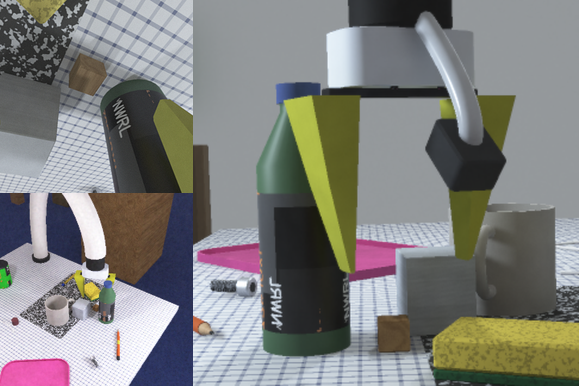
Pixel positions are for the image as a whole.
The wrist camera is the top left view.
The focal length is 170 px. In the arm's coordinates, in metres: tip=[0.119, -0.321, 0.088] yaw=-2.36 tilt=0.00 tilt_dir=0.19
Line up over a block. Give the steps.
Block: at (87, 75)
Where the gripper would land: (75, 60)
Offset right in the image ≈ 0.008 m
Offset up in the image ≈ -0.001 m
Image right, in the arm's axes = (cos(yaw), sin(yaw)) = (cos(-2.36), sin(-2.36)) = (-0.710, -0.704)
Image up, in the arm's axes = (-sin(yaw), cos(yaw)) = (0.704, -0.710)
Move = offset right × image right + offset up × image up = 0.008 × (-0.710, -0.704) + (-0.001) × (0.704, -0.710) = (-0.006, -0.005) m
Goal = tip + move = (0.119, -0.321) + (-0.006, -0.005) = (0.113, -0.326) m
Distance to move = √((-0.006)² + (-0.005)²) = 0.008 m
Already lined up (within 0.02 m)? 0.008 < 0.02, so yes
